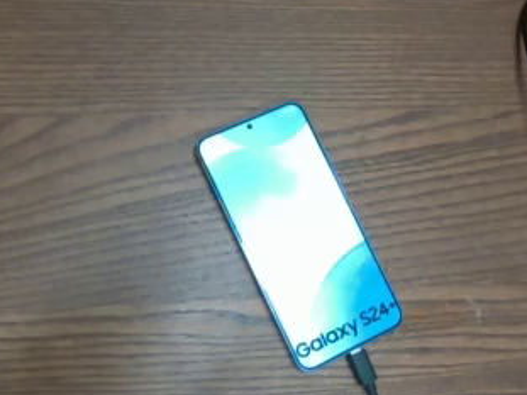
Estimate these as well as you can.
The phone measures 7.5 cm across.
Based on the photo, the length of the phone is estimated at 15.7 cm.
